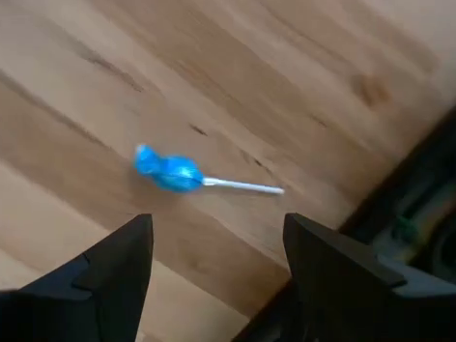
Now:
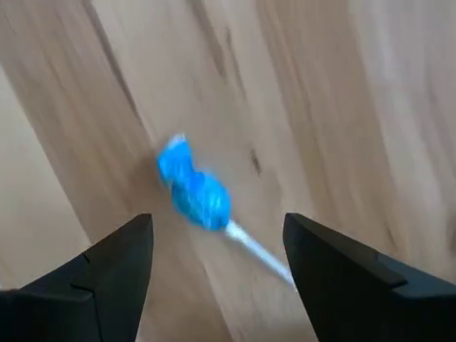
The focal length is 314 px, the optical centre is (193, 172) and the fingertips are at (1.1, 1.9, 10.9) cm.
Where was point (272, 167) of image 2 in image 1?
[214, 129]
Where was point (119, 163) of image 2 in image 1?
[113, 182]
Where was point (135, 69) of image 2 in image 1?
[88, 121]
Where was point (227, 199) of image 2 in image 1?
[193, 164]
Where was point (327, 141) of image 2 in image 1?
[237, 90]
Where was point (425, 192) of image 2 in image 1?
[322, 79]
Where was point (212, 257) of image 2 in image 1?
[209, 205]
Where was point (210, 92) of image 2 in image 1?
[141, 106]
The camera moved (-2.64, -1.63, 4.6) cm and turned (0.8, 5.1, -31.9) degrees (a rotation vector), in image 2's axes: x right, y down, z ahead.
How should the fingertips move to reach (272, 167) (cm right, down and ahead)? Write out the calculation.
In image 1: (214, 129)
Lens distortion: small
Without the rotation = (214, 129) rotated by (-0.8, -5.1, 31.9) degrees = (206, 143)
Parallax in x = 206 − 272 = -66 px
Pixels from centre = 206 − 193 = 13 px
Depth = (focal length × move right − pixels from centre × move ahead) / parallax = (314 × (-2.64) − 13 × 4.6) / (-66) = (-828.96 − 59.8) / (-66) = -888.76 / (-66) = 13.5 cm
Right of the camera = (x − centre x) × depth / focal length = (272 − 193) × 13.5 / 314 = 3.4 cm
Down from the camera = (y − centre y) × depth / focal length = (167 − 172) × 13.5 / 314 = -0.2 cm
Offset = (right, down, depth) − fingertips = (3.4, -0.2, 13.5) − (1.1, 1.9, 10.9) = (2.3, -2.1, 2.6) cm
Is that point where the fingertips would close? no
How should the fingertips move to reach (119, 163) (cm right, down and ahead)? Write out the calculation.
In image 1: (113, 182)
Lens distortion: small
Without the rotation = (113, 182) rotated by (-0.8, -5.1, 31.9) degrees = (90, 134)
Parallax in x = 90 − 119 = -29 px
Pixels from centre = 90 − 193 = -103 px
Depth = (focal length × move right − pixels from centre × move ahead) / parallax = (314 × (-2.64) − (-103) × 4.6) / (-29) = (-828.96 − (-473.8)) / (-29) = -355.16 / (-29) = 12.2 cm
Right of the camera = (x − centre x) × depth / focal length = (119 − 193) × 12.2 / 314 = -2.9 cm
Down from the camera = (y − centre y) × depth / focal length = (163 − 172) × 12.2 / 314 = -0.3 cm
Offset = (right, down, depth) − fingertips = (-2.9, -0.3, 12.2) − (1.1, 1.9, 10.9) = (-4.0, -2.2, 1.3) cm
Is that point where the fingertips would close? no
